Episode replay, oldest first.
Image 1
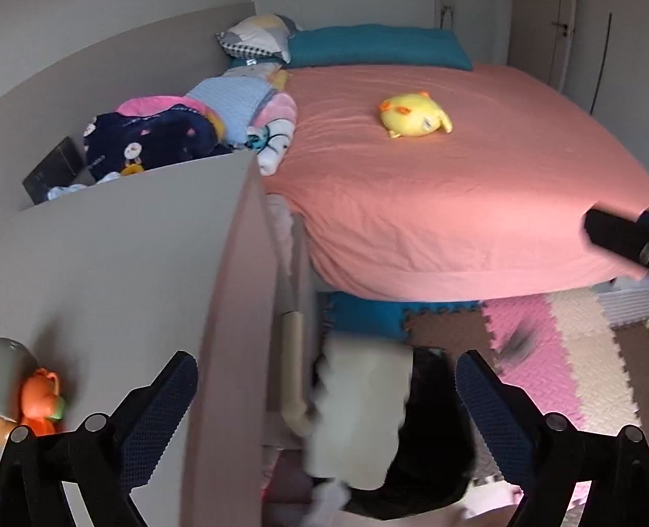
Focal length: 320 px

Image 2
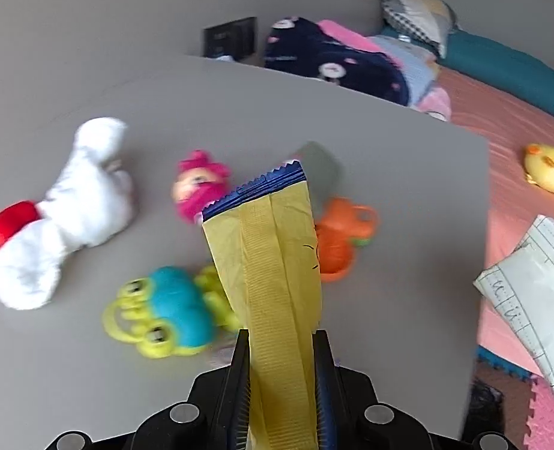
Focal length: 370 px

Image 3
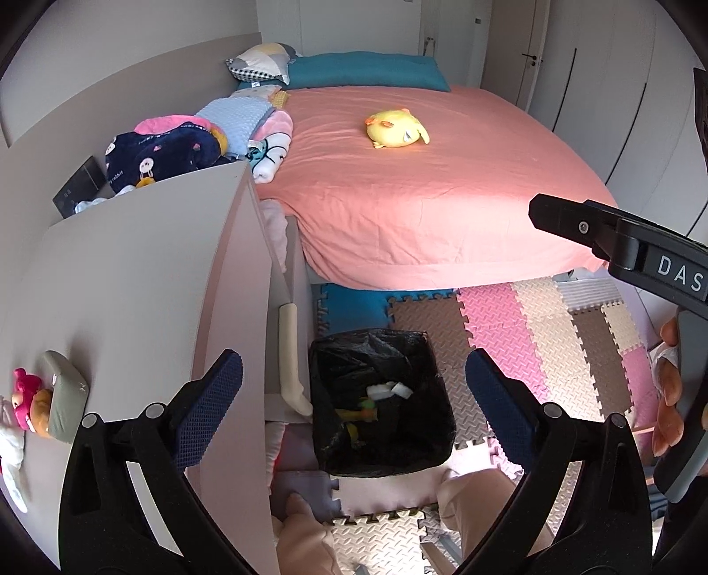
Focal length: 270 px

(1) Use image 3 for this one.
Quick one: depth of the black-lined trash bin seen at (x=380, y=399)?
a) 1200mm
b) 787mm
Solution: b
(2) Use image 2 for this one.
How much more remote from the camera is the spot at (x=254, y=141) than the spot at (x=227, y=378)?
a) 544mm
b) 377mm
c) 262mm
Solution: c
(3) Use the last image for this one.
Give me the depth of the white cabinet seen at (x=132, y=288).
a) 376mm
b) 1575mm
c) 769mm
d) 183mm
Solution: d
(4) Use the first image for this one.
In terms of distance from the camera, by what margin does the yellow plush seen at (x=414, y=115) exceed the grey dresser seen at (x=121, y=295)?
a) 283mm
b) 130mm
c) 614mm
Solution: c
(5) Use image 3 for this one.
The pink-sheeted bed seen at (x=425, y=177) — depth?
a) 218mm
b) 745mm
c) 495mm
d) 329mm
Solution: b
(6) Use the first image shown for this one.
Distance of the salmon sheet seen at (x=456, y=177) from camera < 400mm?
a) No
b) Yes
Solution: a
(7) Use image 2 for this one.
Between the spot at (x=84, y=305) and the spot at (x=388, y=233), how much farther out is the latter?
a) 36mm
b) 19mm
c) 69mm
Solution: c
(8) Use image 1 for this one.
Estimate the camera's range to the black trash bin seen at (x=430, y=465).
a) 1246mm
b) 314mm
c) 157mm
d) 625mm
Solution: d
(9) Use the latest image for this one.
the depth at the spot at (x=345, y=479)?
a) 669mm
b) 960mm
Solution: a
